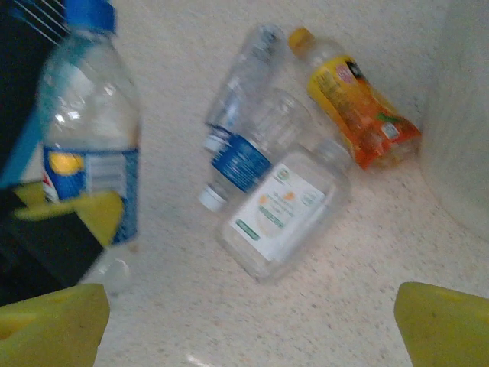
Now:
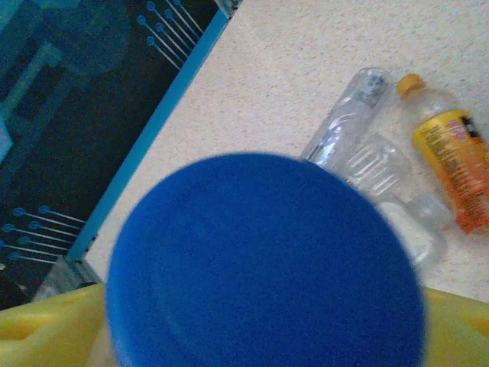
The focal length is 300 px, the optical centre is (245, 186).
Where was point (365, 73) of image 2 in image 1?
[257, 29]
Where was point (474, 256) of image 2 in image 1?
[374, 191]
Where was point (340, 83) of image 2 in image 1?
[238, 47]
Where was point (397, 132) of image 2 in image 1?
[295, 87]
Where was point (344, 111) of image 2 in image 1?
[241, 69]
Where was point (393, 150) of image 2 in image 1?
[293, 101]
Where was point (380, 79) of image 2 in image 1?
[272, 35]
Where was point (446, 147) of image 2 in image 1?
[338, 91]
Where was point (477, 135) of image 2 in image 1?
[362, 77]
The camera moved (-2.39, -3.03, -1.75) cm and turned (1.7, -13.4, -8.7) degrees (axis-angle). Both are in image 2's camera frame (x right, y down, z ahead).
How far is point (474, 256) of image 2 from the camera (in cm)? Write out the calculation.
Same point in image 1: (374, 191)
Lens distortion: small
Corrected for the turn = (374, 191) rotated by (-1.7, 13.4, 8.7) degrees = (465, 229)
Disparity in y = 229 - 256 = -27 px
Pixels from centre = 229 - 186 = 43 px
Depth = (focal length × move down - pixels from centre × move ahead) / disparity = (300 × (-3.03) - 43 × (-1.75)) / (-27) = (-909 - (-75.25)) / (-27) = -833.75 / (-27) = 30.9 cm
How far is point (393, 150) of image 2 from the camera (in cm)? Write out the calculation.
Same point in image 1: (293, 101)
Lens distortion: small
Corrected for the turn = (293, 101) rotated by (-1.7, 13.4, 8.7) degrees = (381, 119)
Disparity in y = 119 - 150 = -31 px
Pixels from centre = 119 - 186 = -67 px
Depth = (focal length × move down - pixels from centre × move ahead) / disparity = (300 × (-3.03) - (-67) × (-1.75)) / (-31) = (-909 - 117.25) / (-31) = -1026.25 / (-31) = 33.1 cm
